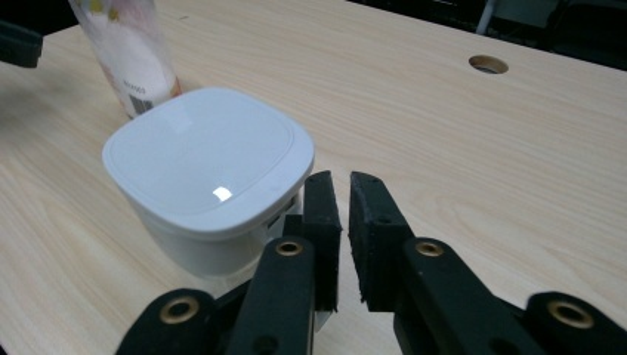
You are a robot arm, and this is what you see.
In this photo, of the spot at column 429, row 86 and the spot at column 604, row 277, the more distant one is the spot at column 429, row 86.
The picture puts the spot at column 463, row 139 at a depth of 0.319 meters.
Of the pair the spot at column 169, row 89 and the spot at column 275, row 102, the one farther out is the spot at column 275, row 102.
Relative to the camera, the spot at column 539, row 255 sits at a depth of 0.234 meters.
